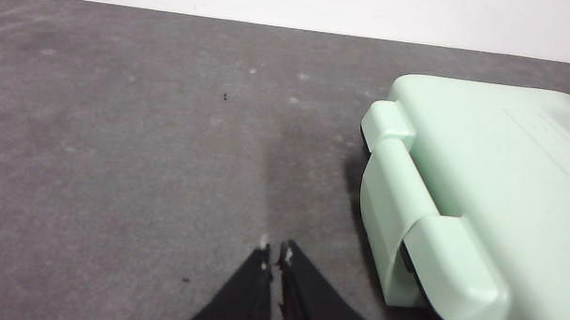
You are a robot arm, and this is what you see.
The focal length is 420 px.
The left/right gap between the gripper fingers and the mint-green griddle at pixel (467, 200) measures nine centimetres to the right.
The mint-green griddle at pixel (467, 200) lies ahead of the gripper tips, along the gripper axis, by nine centimetres.
